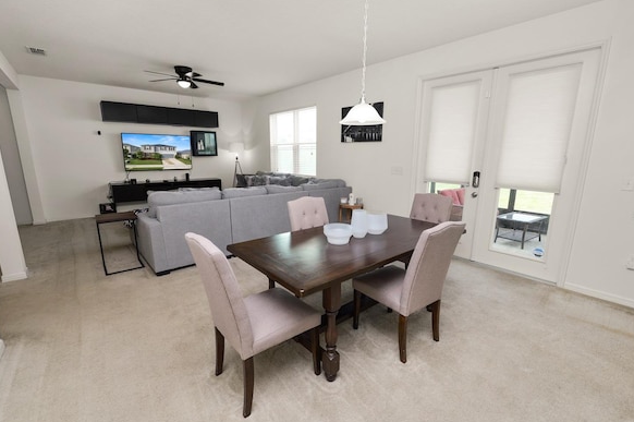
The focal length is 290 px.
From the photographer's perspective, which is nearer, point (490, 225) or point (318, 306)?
point (318, 306)

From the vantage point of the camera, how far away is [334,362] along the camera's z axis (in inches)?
66.1

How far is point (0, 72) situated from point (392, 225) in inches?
216

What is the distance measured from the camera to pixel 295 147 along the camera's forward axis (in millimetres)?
6095

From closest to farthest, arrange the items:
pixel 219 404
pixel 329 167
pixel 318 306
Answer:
1. pixel 219 404
2. pixel 318 306
3. pixel 329 167

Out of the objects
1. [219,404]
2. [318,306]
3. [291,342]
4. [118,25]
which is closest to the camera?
[219,404]

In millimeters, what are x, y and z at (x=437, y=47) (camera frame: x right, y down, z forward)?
(1471, -1986, 3496)

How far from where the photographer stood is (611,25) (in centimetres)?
239

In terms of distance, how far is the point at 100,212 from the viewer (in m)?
5.72

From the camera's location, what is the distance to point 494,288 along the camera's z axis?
111 inches

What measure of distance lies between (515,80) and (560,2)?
0.67 meters

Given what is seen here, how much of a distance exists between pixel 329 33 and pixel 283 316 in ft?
9.90

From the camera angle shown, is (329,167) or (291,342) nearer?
(291,342)

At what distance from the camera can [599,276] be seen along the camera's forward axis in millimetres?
2607

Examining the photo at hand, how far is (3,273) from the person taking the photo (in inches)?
118

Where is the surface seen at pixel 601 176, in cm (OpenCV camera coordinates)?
(256, -31, 253)

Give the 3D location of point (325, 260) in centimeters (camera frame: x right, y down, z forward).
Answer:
(5, 30, 174)

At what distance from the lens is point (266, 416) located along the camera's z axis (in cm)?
148

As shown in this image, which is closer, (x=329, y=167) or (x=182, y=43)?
(x=182, y=43)

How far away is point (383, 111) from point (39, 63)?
17.0 ft

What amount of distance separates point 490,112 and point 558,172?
36.0 inches

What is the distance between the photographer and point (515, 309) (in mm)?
2456

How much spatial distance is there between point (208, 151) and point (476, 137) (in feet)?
19.6
